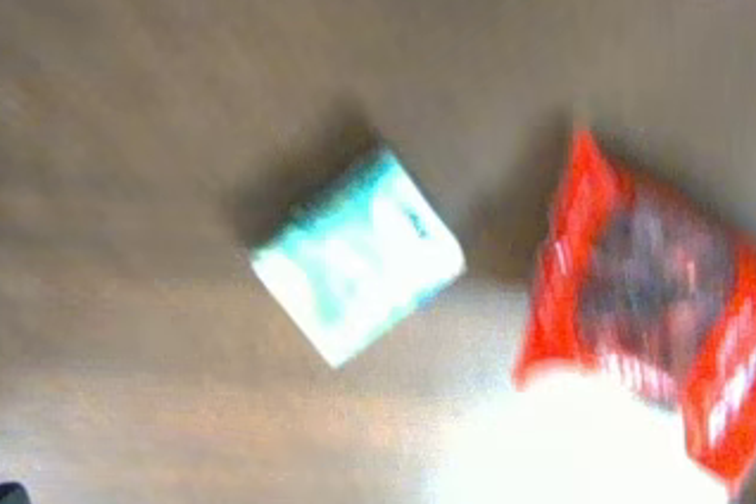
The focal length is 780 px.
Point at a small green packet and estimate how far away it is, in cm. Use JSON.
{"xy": [360, 260], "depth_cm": 31.8}
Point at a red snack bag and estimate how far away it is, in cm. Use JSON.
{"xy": [676, 307], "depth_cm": 34.2}
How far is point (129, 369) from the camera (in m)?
0.344
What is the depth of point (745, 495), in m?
0.421
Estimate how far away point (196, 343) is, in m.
0.345
